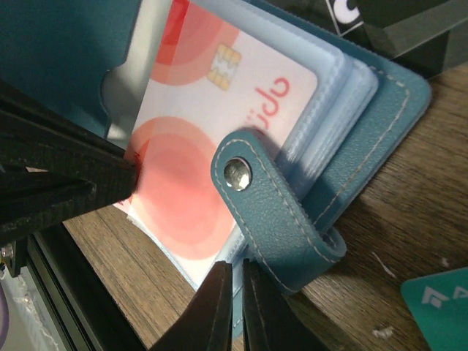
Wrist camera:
Operator: How far must the arm move sideways so the gripper is aligned with the teal card? I need it in millimeters. Roughly is fine. Just the number. Use signs: + is left.
Robot: -46
